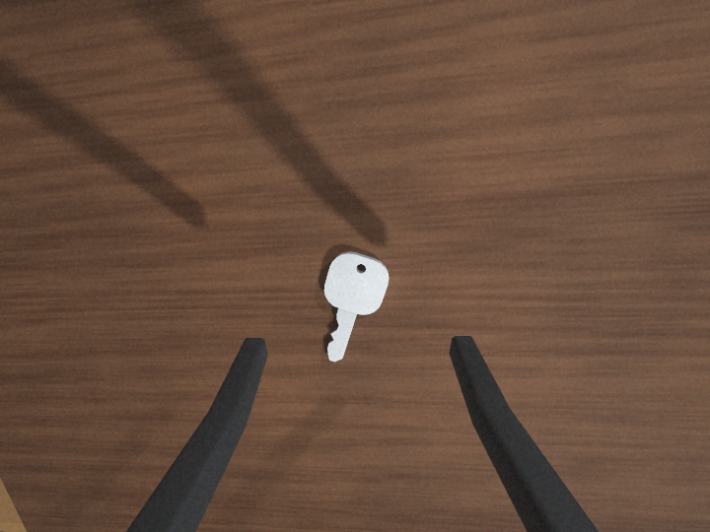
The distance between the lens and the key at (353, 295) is 145 mm.
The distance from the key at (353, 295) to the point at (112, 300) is 118 mm.
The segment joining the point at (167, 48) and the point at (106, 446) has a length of 209 mm.
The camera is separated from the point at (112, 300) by 163 mm.
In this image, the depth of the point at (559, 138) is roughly 122 mm.
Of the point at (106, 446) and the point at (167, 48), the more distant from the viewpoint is the point at (106, 446).
